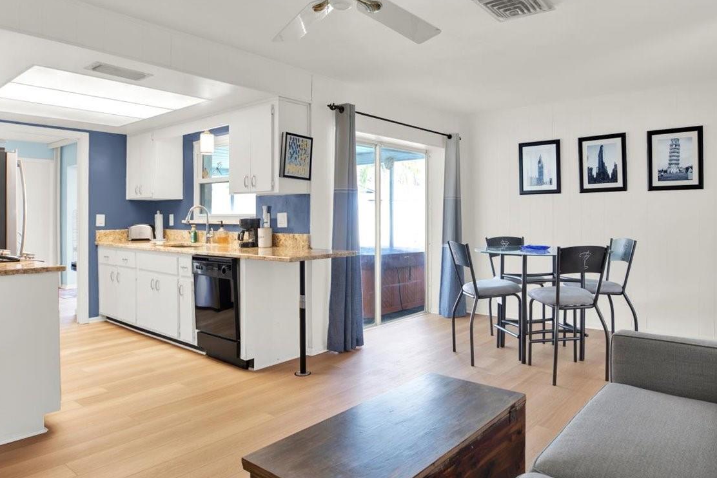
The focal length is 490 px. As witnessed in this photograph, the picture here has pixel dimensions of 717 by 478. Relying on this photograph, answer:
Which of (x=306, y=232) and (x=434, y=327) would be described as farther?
(x=434, y=327)

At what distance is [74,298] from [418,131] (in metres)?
5.22

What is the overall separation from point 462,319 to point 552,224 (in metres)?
1.44

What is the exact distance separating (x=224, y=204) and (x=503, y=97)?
3.12m

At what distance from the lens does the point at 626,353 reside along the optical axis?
201cm

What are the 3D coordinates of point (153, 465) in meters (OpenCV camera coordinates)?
(-0.96, 1.06, 2.51)

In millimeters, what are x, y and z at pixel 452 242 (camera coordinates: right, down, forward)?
(826, 23, 4210)

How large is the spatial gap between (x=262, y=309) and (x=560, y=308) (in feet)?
7.41

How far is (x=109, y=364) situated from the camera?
4.16 meters

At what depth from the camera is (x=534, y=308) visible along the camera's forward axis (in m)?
5.38

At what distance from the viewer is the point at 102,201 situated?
18.9ft

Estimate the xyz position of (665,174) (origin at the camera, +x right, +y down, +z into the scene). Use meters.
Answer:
(2.86, -0.60, 4.30)

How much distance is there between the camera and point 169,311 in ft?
15.3

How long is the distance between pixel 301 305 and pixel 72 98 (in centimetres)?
267

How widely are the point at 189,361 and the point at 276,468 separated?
117 inches

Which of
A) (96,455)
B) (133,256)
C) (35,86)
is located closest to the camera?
(96,455)

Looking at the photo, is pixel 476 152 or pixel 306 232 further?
pixel 476 152

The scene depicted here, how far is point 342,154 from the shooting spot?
4343 mm

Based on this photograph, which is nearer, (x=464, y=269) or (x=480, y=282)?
(x=480, y=282)

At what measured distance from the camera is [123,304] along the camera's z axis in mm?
5333

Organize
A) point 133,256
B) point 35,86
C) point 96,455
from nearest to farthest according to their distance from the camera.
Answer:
point 96,455
point 35,86
point 133,256

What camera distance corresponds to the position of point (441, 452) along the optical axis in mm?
1520

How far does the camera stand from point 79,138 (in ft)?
18.5
